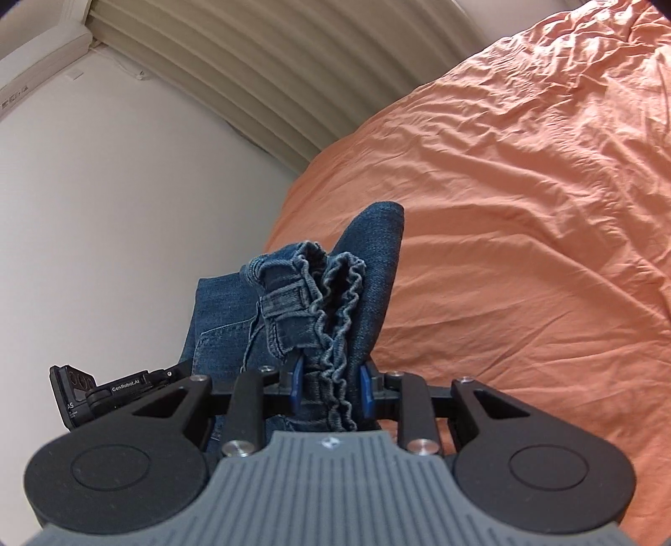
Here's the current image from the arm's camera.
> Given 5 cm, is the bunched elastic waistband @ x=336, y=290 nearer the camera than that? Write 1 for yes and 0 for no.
0
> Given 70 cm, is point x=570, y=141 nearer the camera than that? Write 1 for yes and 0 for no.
1
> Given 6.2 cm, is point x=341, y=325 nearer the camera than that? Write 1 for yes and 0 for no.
0
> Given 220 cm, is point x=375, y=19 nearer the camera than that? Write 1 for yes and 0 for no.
1
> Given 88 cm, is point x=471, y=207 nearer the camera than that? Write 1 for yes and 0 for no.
1
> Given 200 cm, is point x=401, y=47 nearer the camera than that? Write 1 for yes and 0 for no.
1
